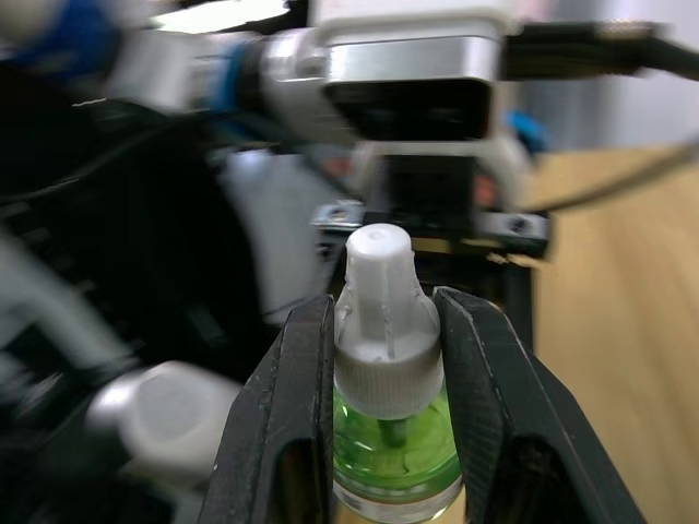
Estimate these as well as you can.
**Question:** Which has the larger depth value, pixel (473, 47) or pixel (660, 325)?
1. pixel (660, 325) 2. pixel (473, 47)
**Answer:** 1.

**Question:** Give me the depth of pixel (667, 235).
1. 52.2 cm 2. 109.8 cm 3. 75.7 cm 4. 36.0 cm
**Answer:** 4.

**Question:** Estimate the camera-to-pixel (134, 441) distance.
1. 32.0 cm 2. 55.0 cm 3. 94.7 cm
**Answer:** 1.

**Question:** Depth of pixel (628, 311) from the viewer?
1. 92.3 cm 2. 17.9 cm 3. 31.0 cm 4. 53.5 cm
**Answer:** 3.

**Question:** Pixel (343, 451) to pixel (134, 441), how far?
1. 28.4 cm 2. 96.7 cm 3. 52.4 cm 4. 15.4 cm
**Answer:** 1.

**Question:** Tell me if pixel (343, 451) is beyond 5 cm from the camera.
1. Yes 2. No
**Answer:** 1.

